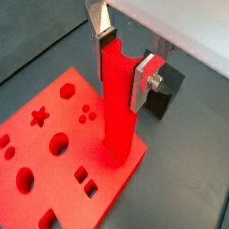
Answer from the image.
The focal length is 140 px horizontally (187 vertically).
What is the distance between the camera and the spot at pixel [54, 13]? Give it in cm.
Approximately 44 centimeters.
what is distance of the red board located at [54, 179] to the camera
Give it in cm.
23 centimeters from the camera.
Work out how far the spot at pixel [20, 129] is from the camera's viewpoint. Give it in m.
Roughly 0.27 meters from the viewpoint.
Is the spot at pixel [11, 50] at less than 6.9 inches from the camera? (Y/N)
N
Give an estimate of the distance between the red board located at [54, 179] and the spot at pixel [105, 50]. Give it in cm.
The distance is about 19 centimeters.
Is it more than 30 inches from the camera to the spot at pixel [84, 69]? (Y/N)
N
